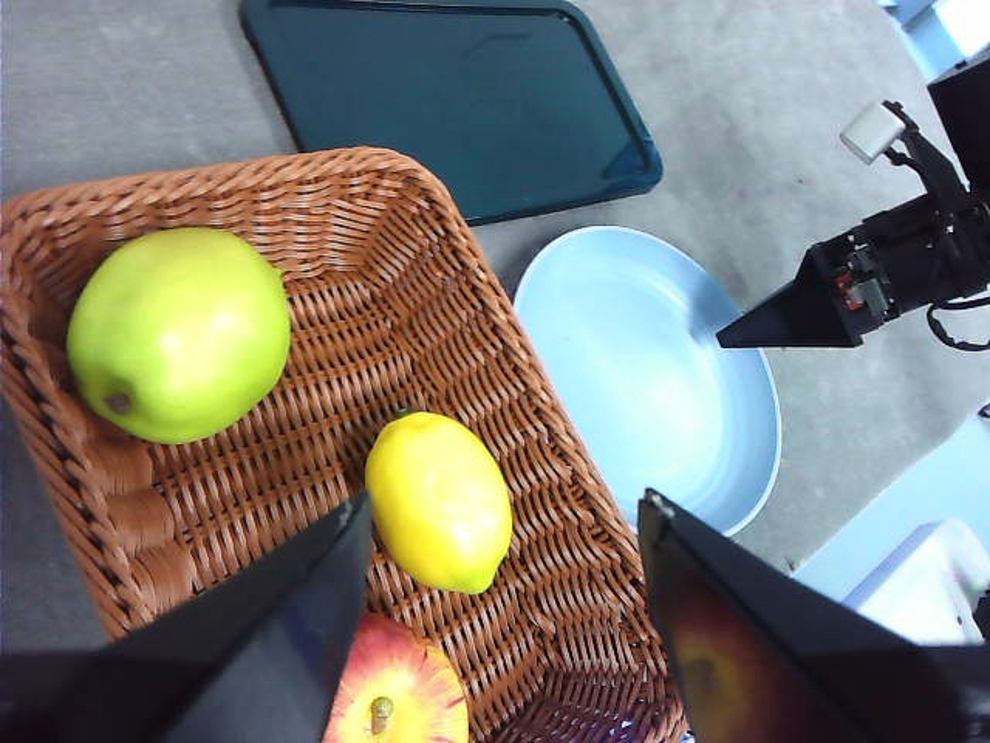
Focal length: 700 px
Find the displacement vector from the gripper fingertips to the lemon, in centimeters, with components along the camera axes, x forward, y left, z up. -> (14.5, 2.6, -2.4)
